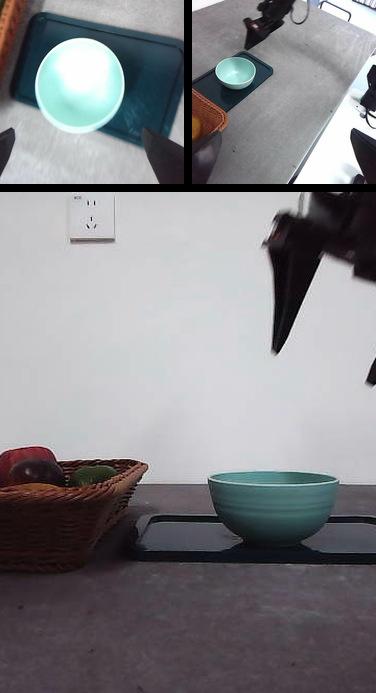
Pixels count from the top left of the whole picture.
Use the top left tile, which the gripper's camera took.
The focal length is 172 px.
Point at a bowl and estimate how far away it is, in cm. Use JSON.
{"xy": [79, 84], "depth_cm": 27.6}
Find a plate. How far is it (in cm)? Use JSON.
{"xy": [156, 76], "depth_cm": 25.4}
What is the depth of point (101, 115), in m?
0.227
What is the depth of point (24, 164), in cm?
30.0
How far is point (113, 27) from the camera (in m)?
0.272
